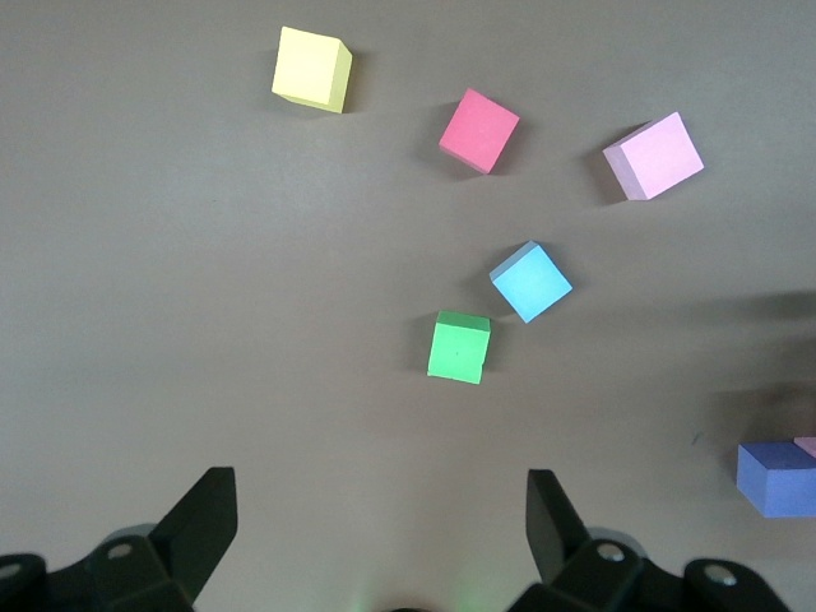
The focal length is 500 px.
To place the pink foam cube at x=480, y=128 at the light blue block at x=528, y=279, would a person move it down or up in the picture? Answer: Down
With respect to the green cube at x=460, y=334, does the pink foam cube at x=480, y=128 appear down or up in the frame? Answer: Up
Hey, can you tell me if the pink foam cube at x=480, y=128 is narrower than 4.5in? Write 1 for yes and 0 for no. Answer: 1
